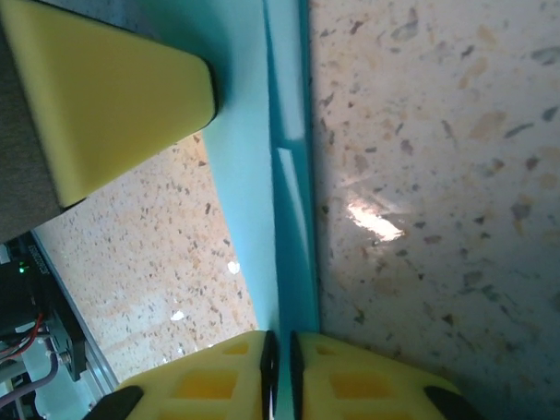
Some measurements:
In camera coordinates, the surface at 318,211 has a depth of eight centimetres.
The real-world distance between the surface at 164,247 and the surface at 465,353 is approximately eleven centimetres.
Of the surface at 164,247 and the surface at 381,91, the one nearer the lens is the surface at 381,91.
